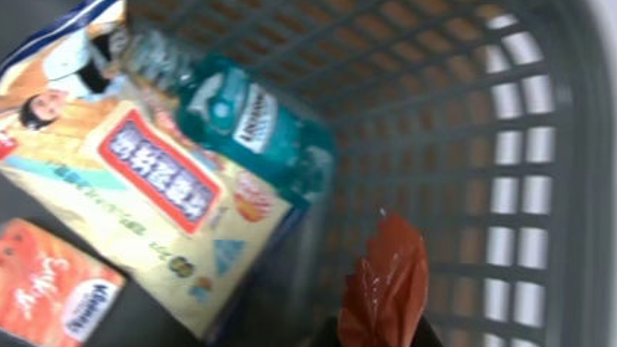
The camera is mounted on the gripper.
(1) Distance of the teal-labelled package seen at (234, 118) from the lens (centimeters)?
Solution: around 35.1 centimeters
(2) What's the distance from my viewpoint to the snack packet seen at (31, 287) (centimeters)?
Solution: around 27.2 centimeters
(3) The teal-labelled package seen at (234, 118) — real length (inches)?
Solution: around 5.7 inches
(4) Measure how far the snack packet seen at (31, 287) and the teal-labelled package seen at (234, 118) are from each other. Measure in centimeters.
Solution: around 16.4 centimeters
